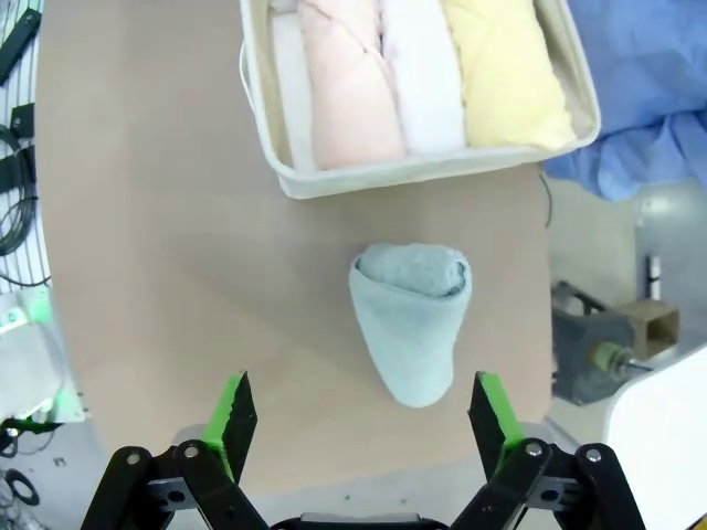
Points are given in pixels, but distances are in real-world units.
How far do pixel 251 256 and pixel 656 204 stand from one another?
6.025 feet

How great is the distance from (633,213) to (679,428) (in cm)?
118.7

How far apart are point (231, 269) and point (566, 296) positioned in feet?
4.527

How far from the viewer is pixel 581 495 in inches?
3.12

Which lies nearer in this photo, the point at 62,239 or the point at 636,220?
the point at 62,239

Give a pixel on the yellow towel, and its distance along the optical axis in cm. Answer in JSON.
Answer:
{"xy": [503, 72], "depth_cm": 27.6}

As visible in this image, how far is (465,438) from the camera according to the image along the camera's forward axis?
0.471 metres

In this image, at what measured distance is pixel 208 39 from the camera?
37.0cm

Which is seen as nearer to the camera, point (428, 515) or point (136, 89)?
point (136, 89)

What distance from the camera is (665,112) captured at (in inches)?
13.96

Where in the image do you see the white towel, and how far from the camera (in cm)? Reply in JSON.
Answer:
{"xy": [420, 66], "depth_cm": 32.2}

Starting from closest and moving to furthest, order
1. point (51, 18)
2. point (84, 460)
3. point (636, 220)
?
point (51, 18), point (84, 460), point (636, 220)

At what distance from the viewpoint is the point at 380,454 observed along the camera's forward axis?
46.2 cm

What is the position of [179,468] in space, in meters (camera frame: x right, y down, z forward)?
(-0.044, 0.049, 0.087)

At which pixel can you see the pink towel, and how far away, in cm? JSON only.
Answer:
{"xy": [348, 89], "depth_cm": 31.5}

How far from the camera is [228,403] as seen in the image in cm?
11.6

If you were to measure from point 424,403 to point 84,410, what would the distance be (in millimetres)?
559

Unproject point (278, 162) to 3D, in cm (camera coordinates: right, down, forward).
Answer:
(-5.1, -7.6, 26.3)

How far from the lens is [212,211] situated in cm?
40.0

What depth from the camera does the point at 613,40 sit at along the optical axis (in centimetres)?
33.8
